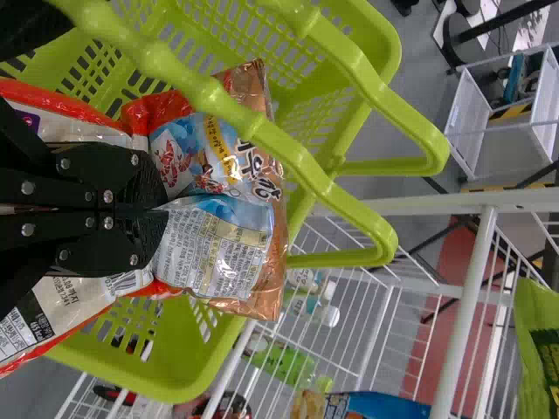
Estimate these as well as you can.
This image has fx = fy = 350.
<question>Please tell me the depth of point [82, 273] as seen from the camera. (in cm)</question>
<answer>I'd say 12.2 centimetres.</answer>
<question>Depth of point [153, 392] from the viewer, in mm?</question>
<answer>About 243 millimetres from the camera.</answer>
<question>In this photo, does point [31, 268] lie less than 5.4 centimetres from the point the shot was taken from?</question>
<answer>no</answer>
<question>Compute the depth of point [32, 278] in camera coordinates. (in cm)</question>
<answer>10.6 centimetres.</answer>
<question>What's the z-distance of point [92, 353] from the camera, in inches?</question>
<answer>Looks like 9.4 inches.</answer>
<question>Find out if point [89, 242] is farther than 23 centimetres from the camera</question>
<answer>no</answer>
